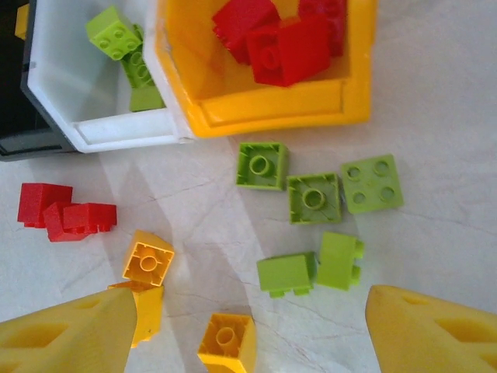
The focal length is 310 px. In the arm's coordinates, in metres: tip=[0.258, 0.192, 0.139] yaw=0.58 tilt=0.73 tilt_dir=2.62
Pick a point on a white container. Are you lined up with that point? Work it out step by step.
White container: pixel (117, 132)
Going straight down, the gripper lands at: (310, 272)
Gap right in the image ~ -0.148 m
Gap up in the image ~ 0.106 m
Image right, in the arm's axes = (cos(yaw), sin(yaw)) = (cos(0.58), sin(0.58)) = (0.836, 0.548)
Image up, in the arm's axes = (-sin(yaw), cos(yaw)) = (-0.548, 0.836)
Move = gap right * image right + gap up * image up = -0.148 * (0.836, 0.548) + 0.106 * (-0.548, 0.836) = (-0.182, 0.008) m
Goal = tip + move = (0.258, 0.192) + (-0.182, 0.008) = (0.076, 0.200) m
Length of the move = sqrt((-0.182)**2 + 0.008**2) = 0.182 m
Lined up (within 0.02 m)? 0.182 >= 0.02, so no
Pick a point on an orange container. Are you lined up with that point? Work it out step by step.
Orange container: pixel (272, 113)
Going straight down, the gripper lands at: (310, 272)
Gap right in the image ~ -0.018 m
Gap up in the image ~ 0.099 m
Image right, in the arm's axes = (cos(yaw), sin(yaw)) = (cos(0.58), sin(0.58)) = (0.836, 0.548)
Image up, in the arm's axes = (-sin(yaw), cos(yaw)) = (-0.548, 0.836)
Move = gap right * image right + gap up * image up = -0.018 * (0.836, 0.548) + 0.099 * (-0.548, 0.836) = (-0.069, 0.073) m
Goal = tip + move = (0.258, 0.192) + (-0.069, 0.073) = (0.189, 0.265) m
Length of the move = sqrt((-0.069)**2 + 0.073**2) = 0.100 m
Lined up (within 0.02 m)? 0.100 >= 0.02, so no
